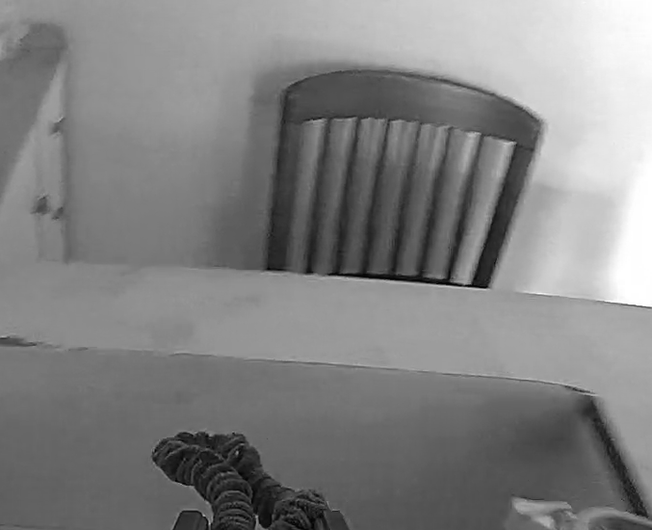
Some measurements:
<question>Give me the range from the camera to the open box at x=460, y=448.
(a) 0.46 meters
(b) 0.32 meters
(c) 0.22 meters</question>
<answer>b</answer>
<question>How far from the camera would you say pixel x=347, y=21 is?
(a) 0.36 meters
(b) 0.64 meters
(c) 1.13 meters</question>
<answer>c</answer>
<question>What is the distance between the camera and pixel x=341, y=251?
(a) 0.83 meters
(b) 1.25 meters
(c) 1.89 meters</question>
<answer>b</answer>
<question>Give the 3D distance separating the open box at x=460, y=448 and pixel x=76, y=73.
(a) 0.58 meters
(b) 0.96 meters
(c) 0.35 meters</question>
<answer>b</answer>
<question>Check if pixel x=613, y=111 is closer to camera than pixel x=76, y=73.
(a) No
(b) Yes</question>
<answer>a</answer>
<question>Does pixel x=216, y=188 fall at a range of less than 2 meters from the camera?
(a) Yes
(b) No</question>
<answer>a</answer>
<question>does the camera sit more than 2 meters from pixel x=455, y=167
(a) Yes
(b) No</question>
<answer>b</answer>
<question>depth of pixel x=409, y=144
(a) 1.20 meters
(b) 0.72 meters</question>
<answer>a</answer>
